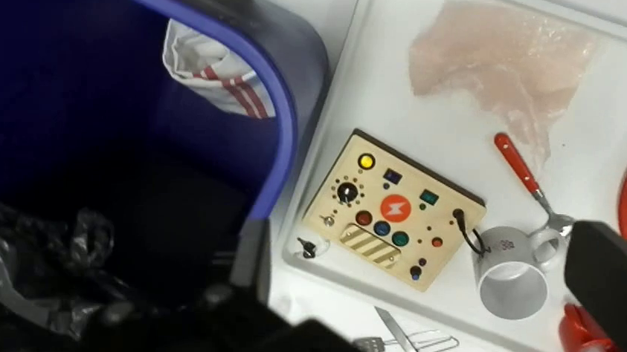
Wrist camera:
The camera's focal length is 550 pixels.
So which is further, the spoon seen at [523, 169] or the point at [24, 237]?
spoon seen at [523, 169]
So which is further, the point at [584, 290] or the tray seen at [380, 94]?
tray seen at [380, 94]
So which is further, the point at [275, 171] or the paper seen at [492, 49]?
paper seen at [492, 49]
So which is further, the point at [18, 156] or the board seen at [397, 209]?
board seen at [397, 209]
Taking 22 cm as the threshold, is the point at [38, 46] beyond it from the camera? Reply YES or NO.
YES
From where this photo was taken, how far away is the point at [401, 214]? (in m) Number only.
0.737
